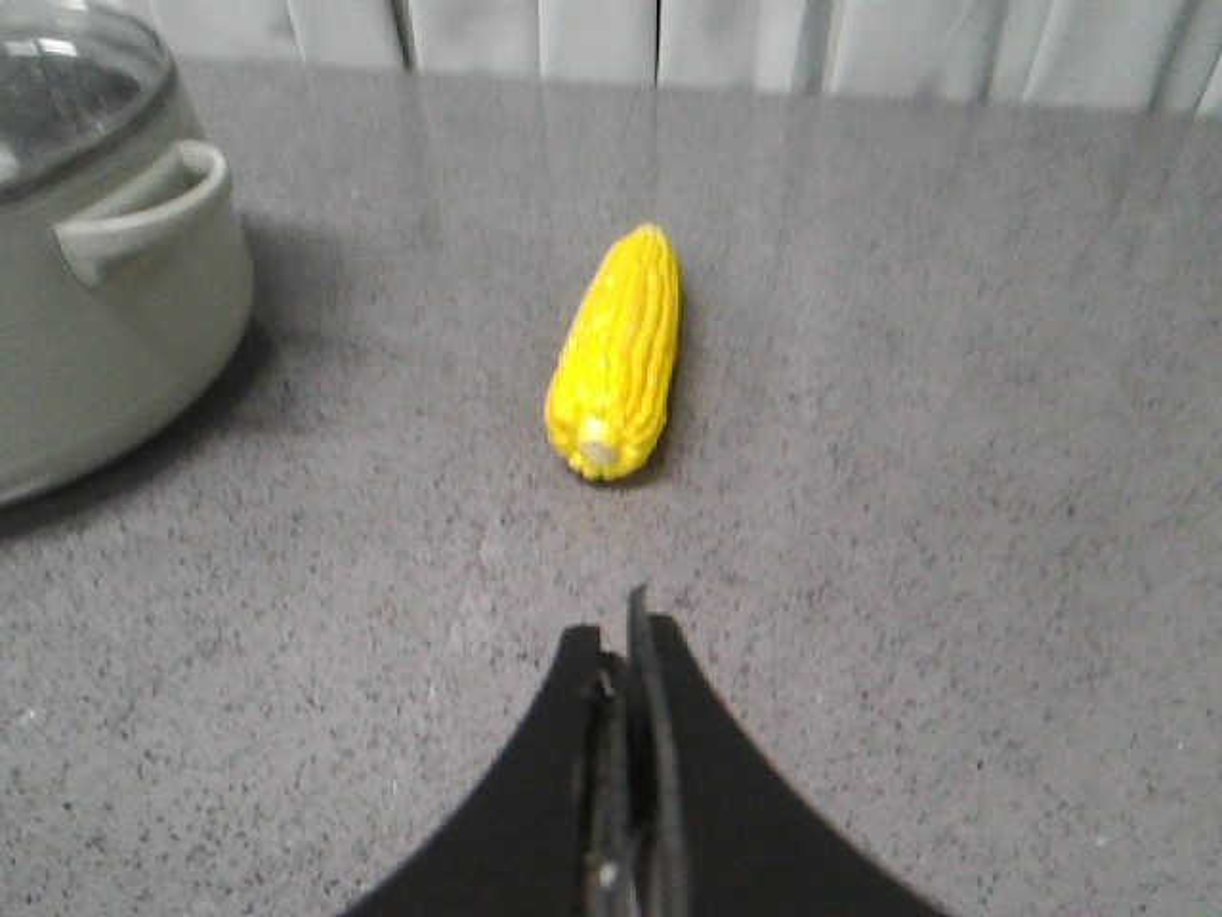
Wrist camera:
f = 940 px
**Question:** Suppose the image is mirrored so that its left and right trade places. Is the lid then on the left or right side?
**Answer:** right

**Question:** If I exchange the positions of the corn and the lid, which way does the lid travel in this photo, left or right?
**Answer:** right

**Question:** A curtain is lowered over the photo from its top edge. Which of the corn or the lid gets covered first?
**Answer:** the lid

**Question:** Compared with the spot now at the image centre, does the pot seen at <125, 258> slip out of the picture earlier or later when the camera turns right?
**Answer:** earlier

